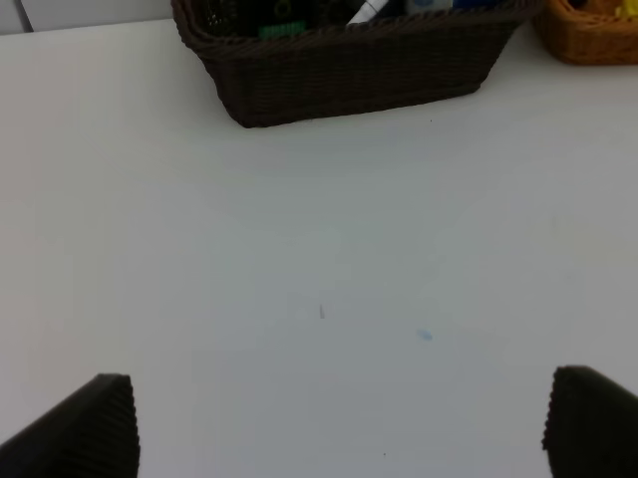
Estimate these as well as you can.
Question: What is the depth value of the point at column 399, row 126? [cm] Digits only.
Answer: 54.0

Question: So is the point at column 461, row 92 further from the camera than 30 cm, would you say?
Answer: yes

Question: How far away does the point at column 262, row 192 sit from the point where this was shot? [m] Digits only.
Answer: 0.493

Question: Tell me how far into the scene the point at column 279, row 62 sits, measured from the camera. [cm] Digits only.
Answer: 47.1

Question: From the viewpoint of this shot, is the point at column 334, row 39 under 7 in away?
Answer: no

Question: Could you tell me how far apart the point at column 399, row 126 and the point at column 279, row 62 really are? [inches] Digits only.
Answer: 5.1

